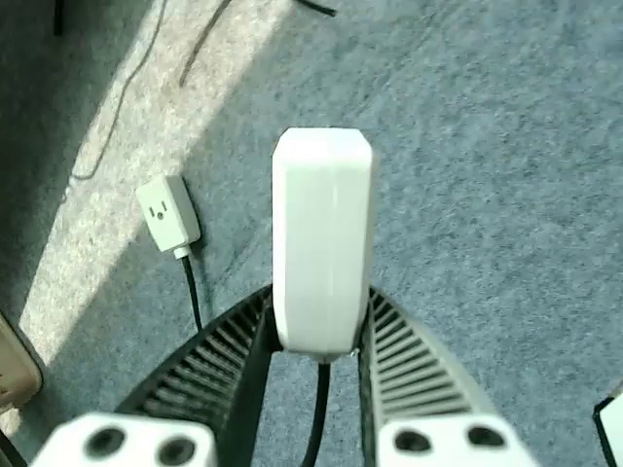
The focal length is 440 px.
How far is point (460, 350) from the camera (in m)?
0.267
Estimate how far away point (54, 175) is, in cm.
36.0
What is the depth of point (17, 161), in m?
0.372
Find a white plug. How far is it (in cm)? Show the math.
Location: (163, 197)
Edges: (155, 178), (185, 255)
Span in pixels = sqrt((185 - 155)^2 + (255 - 178)^2) = 83 px
Actual span: about 5.7 cm
Depth = focal length * actual span / span in pixels = 440 * 5.7 / 83 = 30.2 cm
